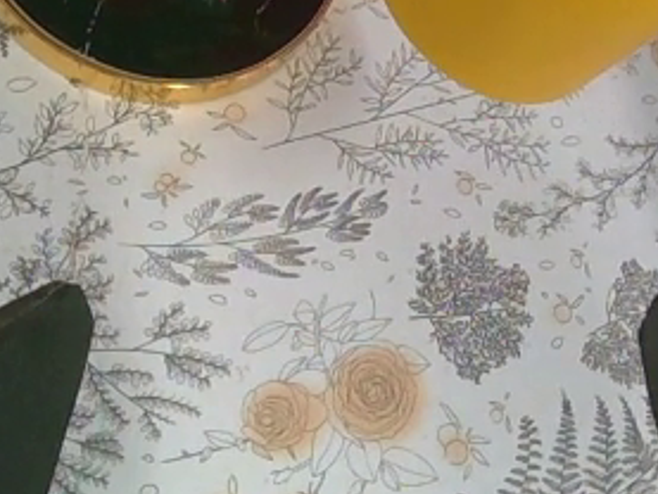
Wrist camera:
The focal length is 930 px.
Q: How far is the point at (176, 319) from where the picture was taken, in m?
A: 0.356 m
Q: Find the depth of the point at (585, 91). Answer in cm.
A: 44.2 cm
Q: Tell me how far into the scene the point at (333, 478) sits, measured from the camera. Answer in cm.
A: 36.5 cm
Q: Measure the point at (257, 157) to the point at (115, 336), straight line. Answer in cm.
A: 9.1 cm
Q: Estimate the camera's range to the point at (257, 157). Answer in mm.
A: 379 mm
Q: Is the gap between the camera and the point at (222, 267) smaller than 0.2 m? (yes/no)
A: no
